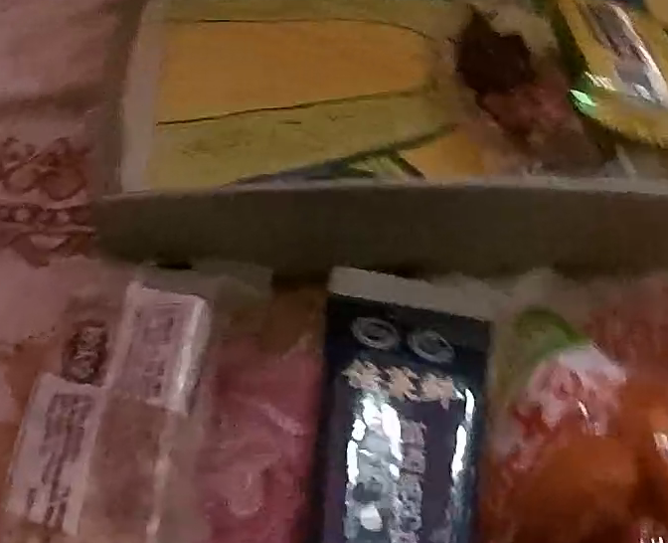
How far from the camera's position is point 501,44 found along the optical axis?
26.6 centimetres

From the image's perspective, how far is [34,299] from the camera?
8.06 inches

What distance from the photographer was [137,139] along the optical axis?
0.230m

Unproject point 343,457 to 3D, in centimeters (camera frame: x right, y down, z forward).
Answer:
(0.2, 3.9, 15.1)

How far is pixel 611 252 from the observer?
211mm

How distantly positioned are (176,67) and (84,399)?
176mm

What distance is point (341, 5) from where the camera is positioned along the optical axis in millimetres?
337

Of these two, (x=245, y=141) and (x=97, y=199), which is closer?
(x=97, y=199)

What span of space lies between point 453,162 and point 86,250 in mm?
122

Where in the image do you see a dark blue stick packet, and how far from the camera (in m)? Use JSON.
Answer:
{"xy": [391, 529], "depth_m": 0.140}

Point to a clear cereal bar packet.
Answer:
[98,481]

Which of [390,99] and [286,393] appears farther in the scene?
[390,99]

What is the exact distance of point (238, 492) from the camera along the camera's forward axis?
0.166 metres

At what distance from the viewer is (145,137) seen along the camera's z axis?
24.1cm

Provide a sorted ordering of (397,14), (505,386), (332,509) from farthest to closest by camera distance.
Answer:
(397,14)
(505,386)
(332,509)

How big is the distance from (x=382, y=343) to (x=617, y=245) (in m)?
0.084

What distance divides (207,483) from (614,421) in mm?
97

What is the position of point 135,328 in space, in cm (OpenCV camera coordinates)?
(-4.6, 1.2, 16.7)

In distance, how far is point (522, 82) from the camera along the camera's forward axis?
0.805 ft
